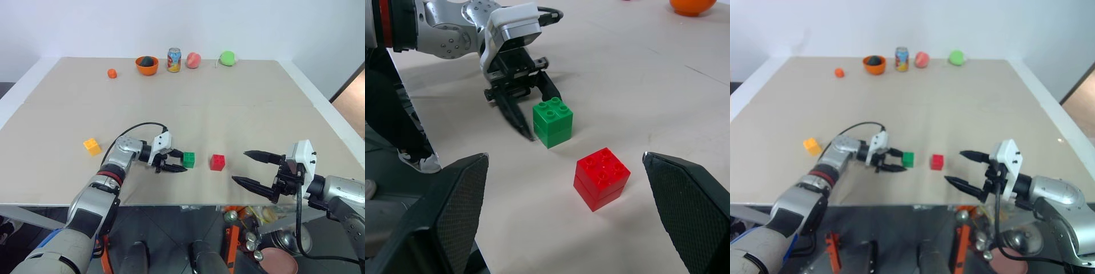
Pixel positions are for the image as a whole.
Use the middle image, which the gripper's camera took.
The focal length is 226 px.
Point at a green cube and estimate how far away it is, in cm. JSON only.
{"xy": [553, 123], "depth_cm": 22.0}
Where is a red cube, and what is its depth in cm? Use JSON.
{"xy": [602, 177], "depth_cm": 17.0}
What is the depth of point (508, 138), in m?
0.245
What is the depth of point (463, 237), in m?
0.069
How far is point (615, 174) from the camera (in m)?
0.173
